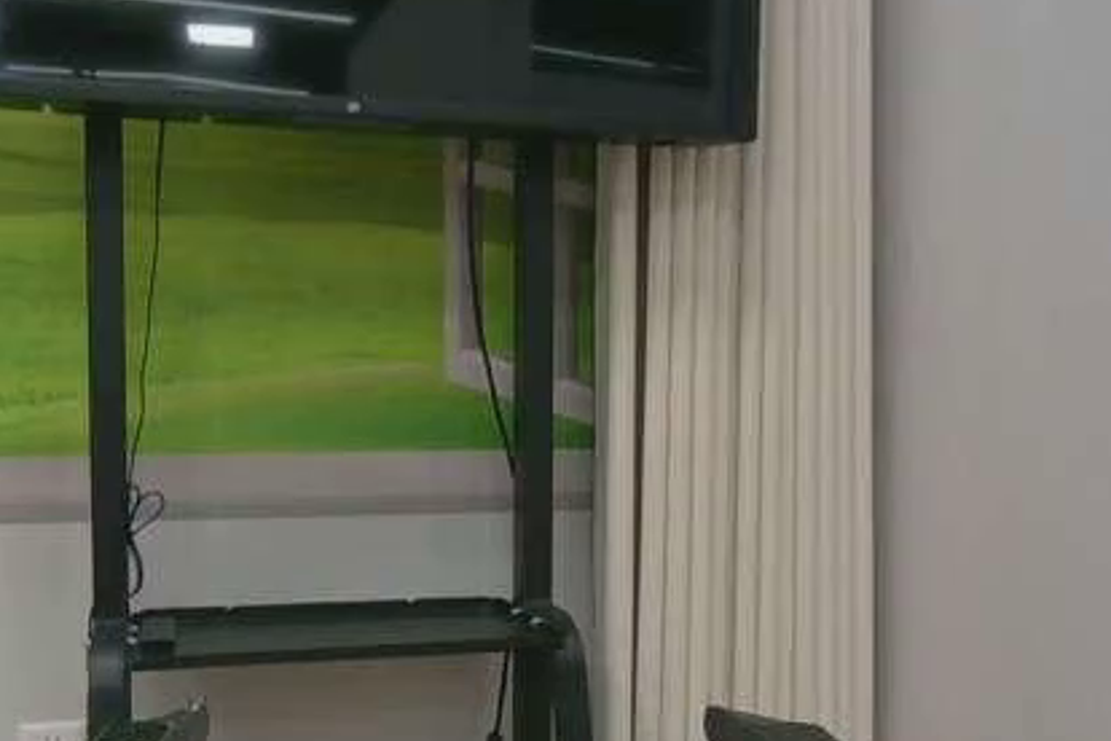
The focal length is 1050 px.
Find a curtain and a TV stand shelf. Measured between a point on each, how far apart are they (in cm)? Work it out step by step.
Curtain: pixel (731, 371), depth ≈ 134.3 cm
TV stand shelf: pixel (328, 629), depth ≈ 119.9 cm
Difference across the image ≈ 59.1 cm
Depth difference = 134.3 - 119.9 = 14.4 cm
Distance = √(difference across the image² + depth difference²) = √(59.1² + 14.4²) = 60.8 cm
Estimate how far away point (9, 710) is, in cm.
134.6
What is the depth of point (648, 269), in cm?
132.3
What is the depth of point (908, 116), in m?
1.343
